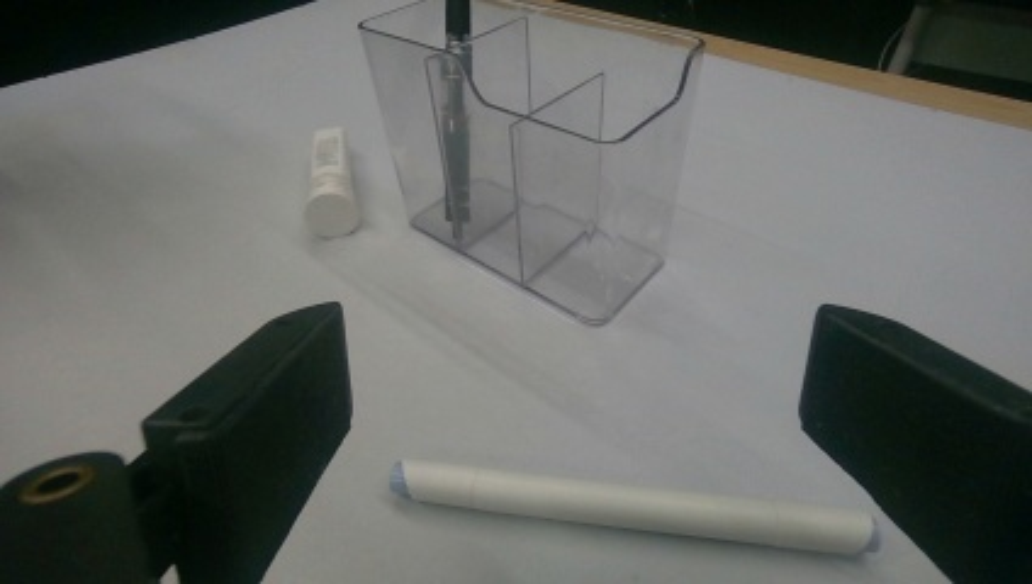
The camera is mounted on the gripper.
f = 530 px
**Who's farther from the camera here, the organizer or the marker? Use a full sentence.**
For the organizer versus the marker, the deeper object is the organizer.

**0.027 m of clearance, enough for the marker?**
yes

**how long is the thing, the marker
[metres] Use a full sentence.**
The true length of the marker, not its pixel size, is 0.14 m.

